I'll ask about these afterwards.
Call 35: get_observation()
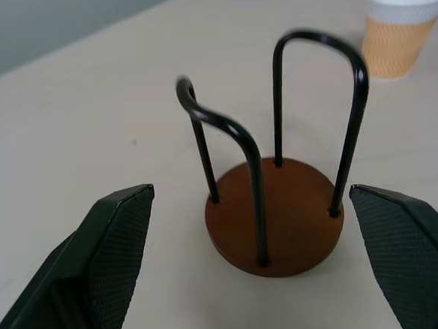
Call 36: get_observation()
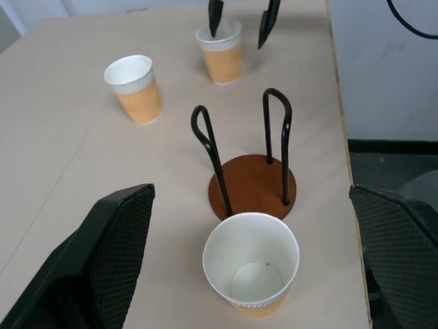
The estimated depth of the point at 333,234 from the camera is 31.1 cm.
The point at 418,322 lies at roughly 6.8 cm from the camera.
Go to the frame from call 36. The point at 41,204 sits 40.9 cm from the camera.
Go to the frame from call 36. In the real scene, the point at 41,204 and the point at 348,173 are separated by 40.9 cm, point to point.
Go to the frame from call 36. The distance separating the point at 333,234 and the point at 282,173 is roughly 8.8 cm.
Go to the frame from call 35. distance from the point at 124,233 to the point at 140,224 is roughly 1.6 cm
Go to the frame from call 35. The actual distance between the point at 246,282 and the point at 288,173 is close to 9.6 cm.
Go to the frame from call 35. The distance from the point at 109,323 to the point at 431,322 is 7.3 cm.
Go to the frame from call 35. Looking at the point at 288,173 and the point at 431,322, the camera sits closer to the point at 431,322.
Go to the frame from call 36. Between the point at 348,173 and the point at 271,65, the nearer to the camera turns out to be the point at 348,173.
